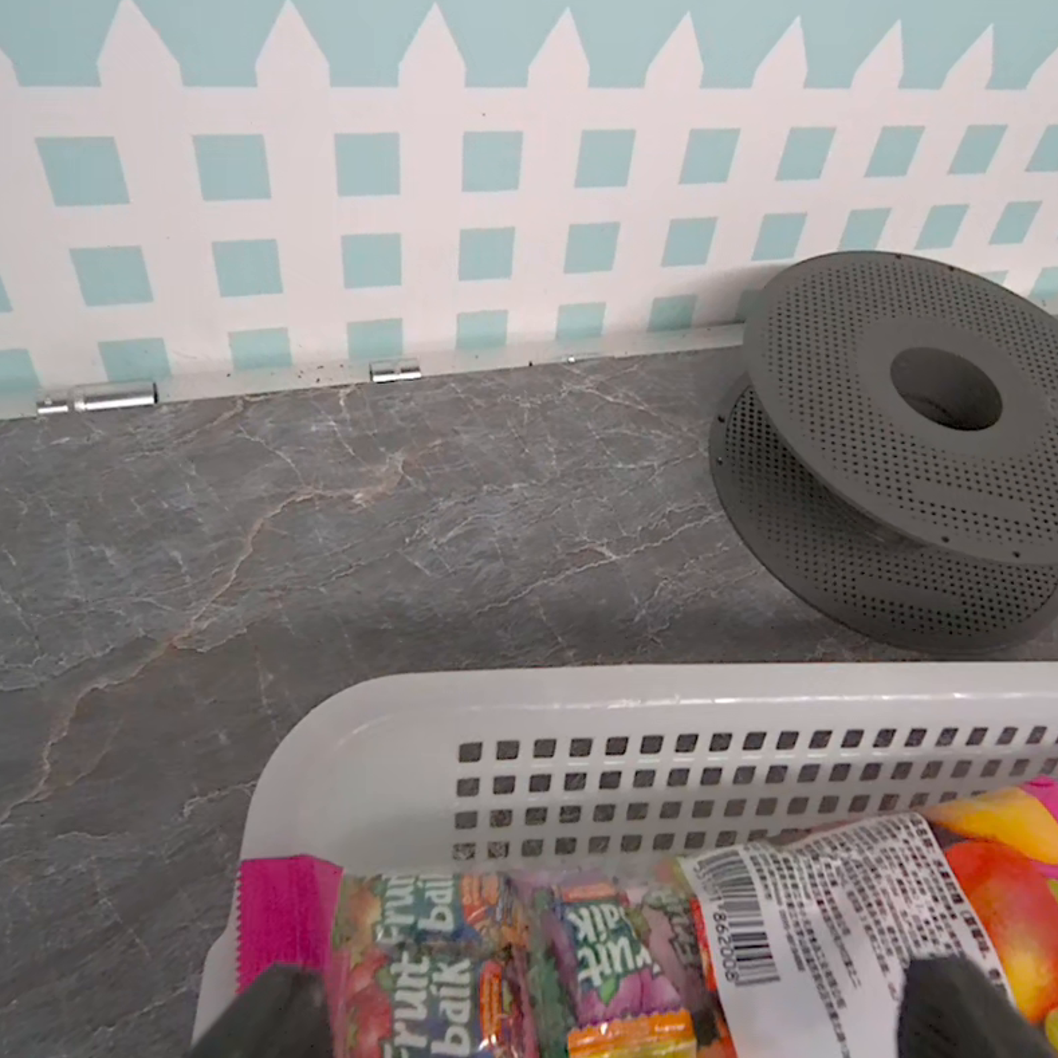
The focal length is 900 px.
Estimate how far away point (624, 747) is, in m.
0.260
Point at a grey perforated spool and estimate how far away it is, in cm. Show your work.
Pixel: (940, 602)
Edge pixels: (711, 457), (1030, 634)
Size in pixels = √((1030 - 711)² + (634 - 457)²) = 365 px
Actual size ≈ 17.1 cm
Distance = focal length · actual size / size in pixels = 900 · 17.1 / 365 = 42.2 cm
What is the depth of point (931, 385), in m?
0.451
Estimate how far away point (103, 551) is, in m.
0.375
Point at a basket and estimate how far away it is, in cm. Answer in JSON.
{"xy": [565, 763], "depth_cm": 25.8}
